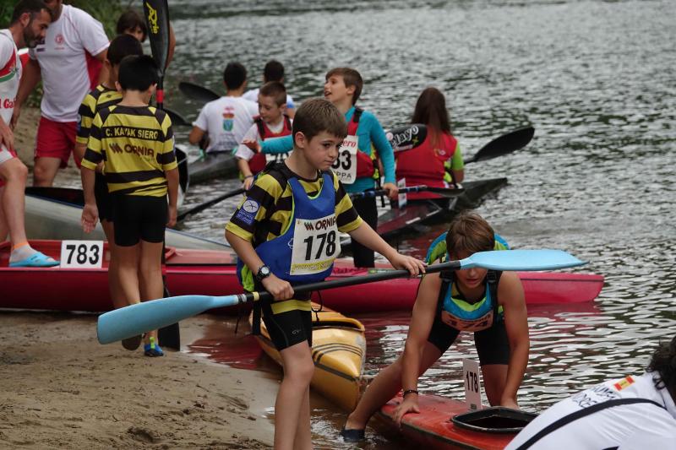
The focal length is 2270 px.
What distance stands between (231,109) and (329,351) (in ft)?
37.6

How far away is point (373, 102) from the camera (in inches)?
1437

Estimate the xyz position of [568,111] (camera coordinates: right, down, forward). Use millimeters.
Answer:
(3369, -1669, 33187)

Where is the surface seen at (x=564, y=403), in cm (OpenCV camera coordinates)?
(68, 54, 684)

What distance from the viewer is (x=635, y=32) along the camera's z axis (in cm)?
5175

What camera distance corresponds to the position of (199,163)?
2581cm

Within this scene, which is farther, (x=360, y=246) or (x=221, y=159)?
(x=221, y=159)

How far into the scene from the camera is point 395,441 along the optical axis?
11.0 m

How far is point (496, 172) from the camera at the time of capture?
85.5 feet

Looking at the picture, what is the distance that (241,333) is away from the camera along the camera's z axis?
14.9m

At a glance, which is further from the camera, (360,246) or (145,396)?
(360,246)

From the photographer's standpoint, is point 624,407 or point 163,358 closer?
point 624,407

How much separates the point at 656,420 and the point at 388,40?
51553mm

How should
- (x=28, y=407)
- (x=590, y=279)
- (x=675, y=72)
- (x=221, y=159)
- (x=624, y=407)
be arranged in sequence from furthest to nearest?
(x=675, y=72)
(x=221, y=159)
(x=590, y=279)
(x=28, y=407)
(x=624, y=407)

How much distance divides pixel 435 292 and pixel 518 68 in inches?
1306

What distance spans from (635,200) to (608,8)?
45471 millimetres

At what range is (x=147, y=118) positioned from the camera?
12484 mm

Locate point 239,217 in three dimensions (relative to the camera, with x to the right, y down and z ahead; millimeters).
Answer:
(-399, -31, 9195)

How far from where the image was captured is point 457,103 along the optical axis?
35.9 m

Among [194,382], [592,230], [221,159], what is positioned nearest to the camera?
[194,382]

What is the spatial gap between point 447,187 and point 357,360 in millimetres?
7947

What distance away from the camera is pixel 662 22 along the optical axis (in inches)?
2195

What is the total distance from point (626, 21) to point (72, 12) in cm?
4162
